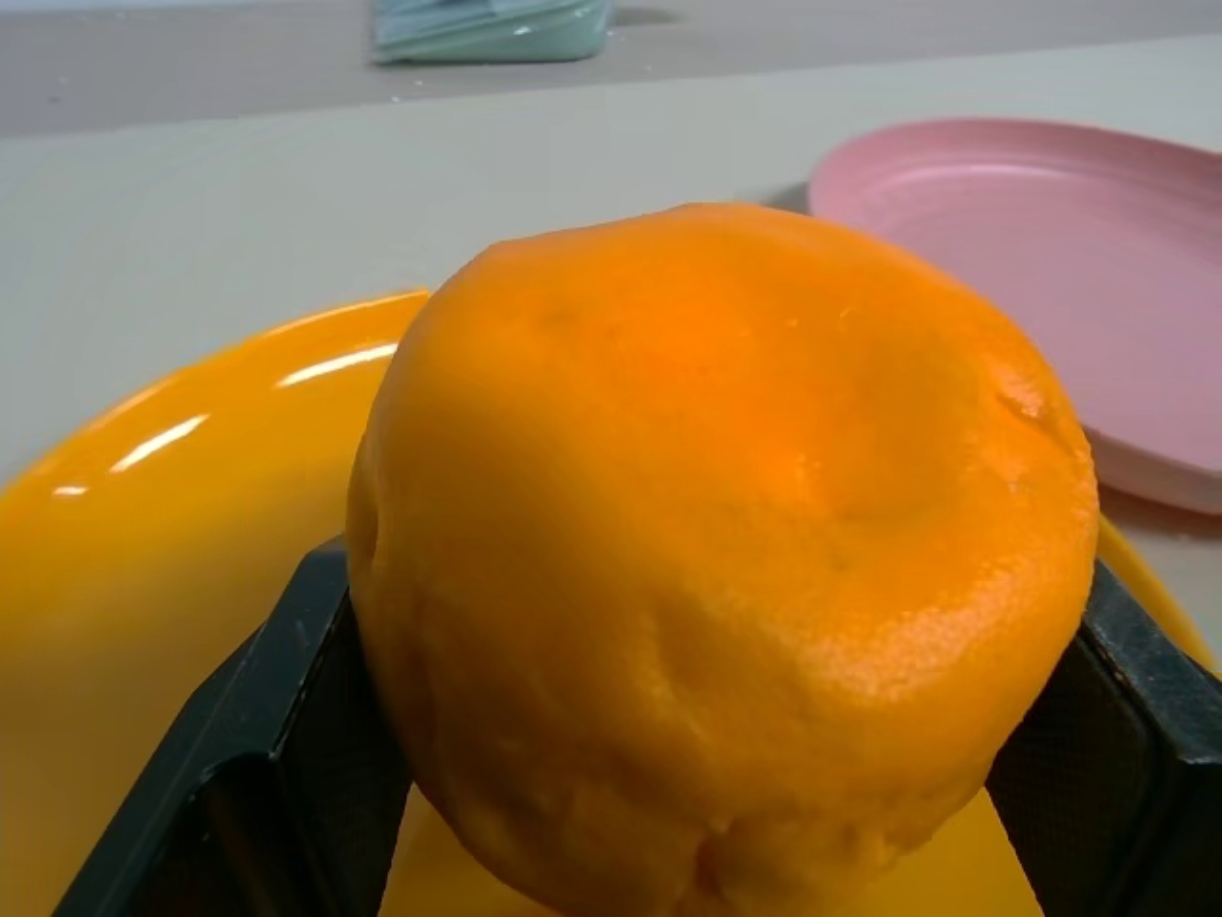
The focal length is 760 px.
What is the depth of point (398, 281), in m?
0.219
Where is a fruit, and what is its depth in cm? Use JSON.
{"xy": [726, 556], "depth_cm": 5.4}
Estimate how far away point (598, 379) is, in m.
0.059
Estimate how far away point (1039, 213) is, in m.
0.270
